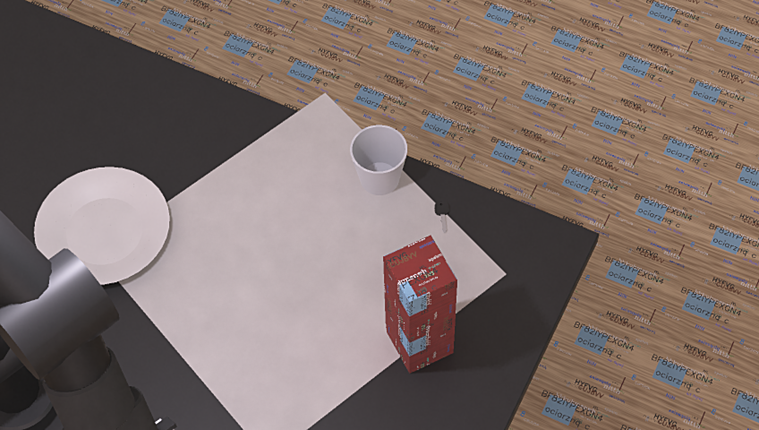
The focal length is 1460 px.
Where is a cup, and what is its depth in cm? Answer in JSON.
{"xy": [379, 158], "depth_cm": 213.8}
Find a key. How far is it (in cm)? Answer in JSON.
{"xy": [442, 212], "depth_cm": 210.2}
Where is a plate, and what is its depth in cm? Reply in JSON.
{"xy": [105, 221], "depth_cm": 210.5}
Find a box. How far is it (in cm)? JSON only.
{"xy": [420, 303], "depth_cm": 181.1}
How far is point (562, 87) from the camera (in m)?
3.000
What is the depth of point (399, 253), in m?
1.827
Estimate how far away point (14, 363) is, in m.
1.809
